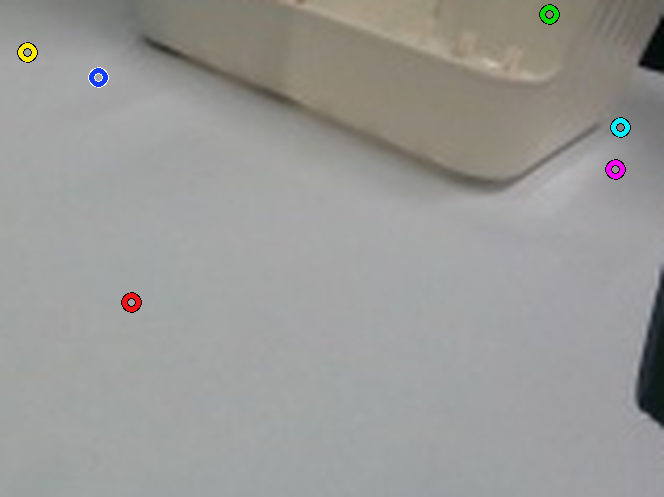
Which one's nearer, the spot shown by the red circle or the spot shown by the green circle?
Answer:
the spot shown by the red circle
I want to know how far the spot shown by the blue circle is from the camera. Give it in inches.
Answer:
17 inches
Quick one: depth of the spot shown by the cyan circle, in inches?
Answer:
19 inches
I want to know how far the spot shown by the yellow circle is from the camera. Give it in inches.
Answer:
17 inches
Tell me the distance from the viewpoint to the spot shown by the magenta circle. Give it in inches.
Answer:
17 inches
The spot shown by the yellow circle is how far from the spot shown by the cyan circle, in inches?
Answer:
12 inches
